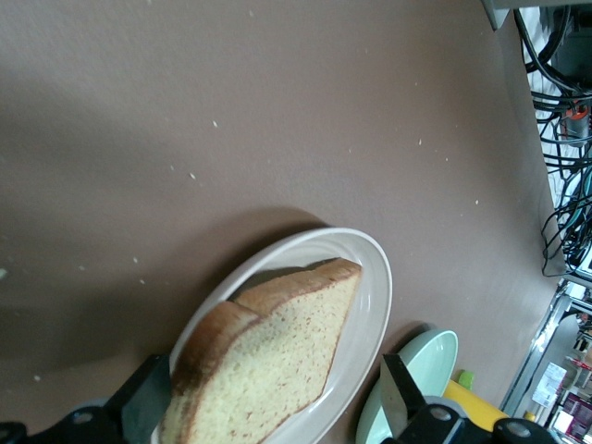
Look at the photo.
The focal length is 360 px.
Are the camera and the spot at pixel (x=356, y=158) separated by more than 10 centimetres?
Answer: yes
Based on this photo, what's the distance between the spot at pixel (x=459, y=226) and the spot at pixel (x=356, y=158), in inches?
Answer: About 8.9 inches apart.
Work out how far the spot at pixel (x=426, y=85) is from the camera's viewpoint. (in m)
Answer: Close to 0.276 metres.
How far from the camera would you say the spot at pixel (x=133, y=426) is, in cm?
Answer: Approximately 11.8 centimetres.
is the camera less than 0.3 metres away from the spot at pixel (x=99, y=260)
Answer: yes
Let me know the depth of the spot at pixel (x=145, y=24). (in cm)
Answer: Around 13.6 centimetres.
